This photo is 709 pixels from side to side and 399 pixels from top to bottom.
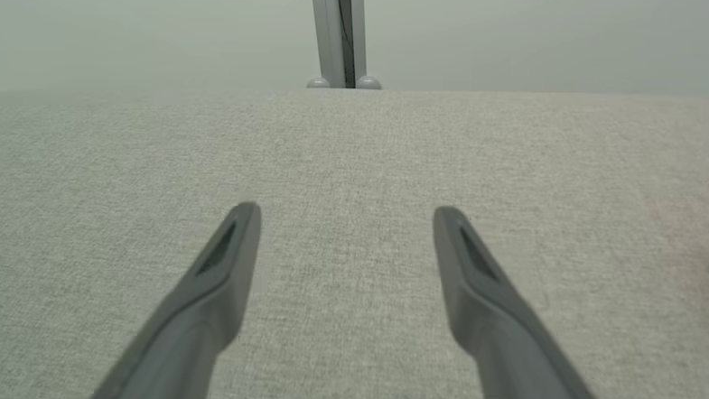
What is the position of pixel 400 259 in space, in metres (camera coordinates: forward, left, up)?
(0.205, -0.021, -0.028)

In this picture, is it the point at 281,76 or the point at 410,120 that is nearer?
the point at 410,120

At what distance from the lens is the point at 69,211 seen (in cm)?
25.0

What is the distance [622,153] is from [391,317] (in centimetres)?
18.8

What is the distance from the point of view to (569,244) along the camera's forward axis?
0.680 ft

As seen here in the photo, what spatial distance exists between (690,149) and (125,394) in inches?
12.69

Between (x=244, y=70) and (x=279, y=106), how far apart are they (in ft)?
1.231

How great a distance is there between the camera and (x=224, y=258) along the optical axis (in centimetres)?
9.0

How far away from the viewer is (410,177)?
0.256m

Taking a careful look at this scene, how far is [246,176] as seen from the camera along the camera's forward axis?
0.266m

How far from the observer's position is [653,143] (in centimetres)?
27.7

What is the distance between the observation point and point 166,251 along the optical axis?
0.716ft

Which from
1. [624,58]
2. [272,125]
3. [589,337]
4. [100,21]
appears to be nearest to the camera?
[589,337]

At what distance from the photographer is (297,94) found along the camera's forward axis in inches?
14.63

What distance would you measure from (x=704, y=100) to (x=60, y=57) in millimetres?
861

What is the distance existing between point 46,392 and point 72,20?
0.697 meters

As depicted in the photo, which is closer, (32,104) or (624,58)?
(32,104)

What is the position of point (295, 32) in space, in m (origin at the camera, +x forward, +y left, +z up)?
(0.639, 0.085, 0.243)

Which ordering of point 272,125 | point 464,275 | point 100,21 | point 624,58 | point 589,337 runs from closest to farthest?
point 464,275, point 589,337, point 272,125, point 624,58, point 100,21

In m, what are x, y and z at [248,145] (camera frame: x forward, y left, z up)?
(0.296, 0.070, 0.036)

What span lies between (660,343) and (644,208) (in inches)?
3.31

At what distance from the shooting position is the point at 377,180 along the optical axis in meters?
0.255
